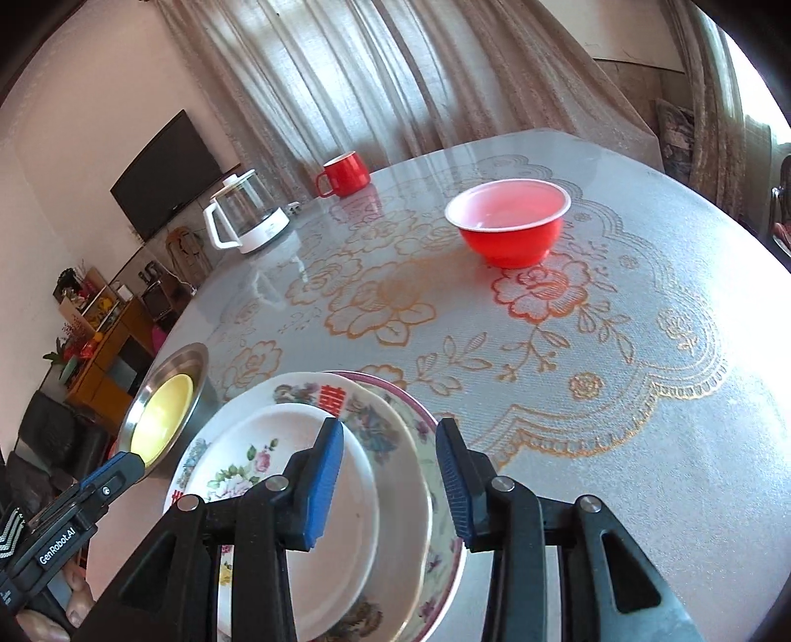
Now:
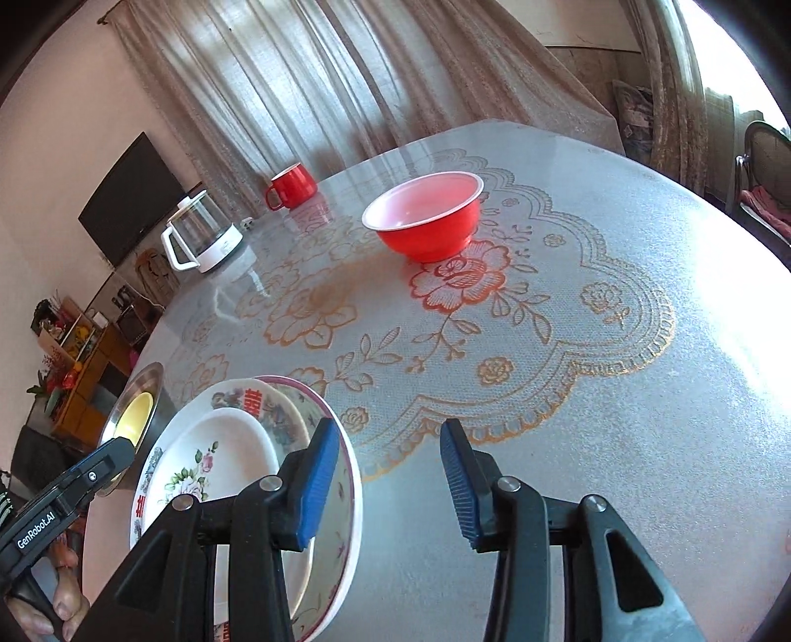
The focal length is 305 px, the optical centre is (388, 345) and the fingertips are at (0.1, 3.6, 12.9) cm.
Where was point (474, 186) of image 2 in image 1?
[561, 197]
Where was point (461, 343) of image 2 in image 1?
[551, 356]
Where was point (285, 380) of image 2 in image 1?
[367, 378]
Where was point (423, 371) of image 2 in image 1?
[516, 380]
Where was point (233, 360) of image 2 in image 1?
[287, 348]
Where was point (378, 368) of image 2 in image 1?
[466, 372]
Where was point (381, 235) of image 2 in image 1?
[465, 234]
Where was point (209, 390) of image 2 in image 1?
[271, 381]
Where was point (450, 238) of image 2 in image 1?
[535, 247]
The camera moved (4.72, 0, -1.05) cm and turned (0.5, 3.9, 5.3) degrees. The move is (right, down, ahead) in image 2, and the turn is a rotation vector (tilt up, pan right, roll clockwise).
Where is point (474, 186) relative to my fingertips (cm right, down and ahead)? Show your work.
Match in image 1: (561, 197)
Lens distortion: too large to triangulate
Depth by eye ~ 23.7 cm
Right of the camera ~ 7.6 cm
Down from the camera ~ -14.1 cm
From the fingertips = (right, down, depth) - fingertips = (7.6, -14.1, 23.7) - (0.1, 3.6, 12.9) = (7.5, -17.7, 10.8) cm
If I closed now, would that point be between the fingertips? no
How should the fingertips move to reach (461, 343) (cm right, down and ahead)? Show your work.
Match in image 1: (551, 356)
Lens distortion: too large to triangulate
Depth by eye ~ 19.7 cm
Right of the camera = (x - centre x) * depth / focal length = (461 - 388) * 19.7 / 305 = 4.7 cm
Down from the camera = (y - centre y) * depth / focal length = (343 - 345) * 19.7 / 305 = -0.1 cm
From the fingertips = (right, down, depth) - fingertips = (4.7, -0.1, 19.7) - (0.1, 3.6, 12.9) = (4.6, -3.7, 6.8) cm
If I closed now, would that point be between the fingertips? no
